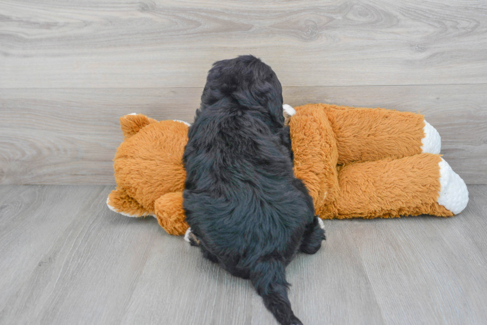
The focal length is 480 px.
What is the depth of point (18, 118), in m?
0.856
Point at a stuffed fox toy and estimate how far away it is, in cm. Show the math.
Pixel: (323, 161)
Edges: (114, 168), (447, 163)
Apparent span = √((447 - 114)² + (168 - 163)²) = 333 px
True span ≈ 52.0 cm
Depth = focal length · true span / apparent span = 480 · 52.0 / 333 = 75.0 cm
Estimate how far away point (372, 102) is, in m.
0.808
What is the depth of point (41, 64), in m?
0.816
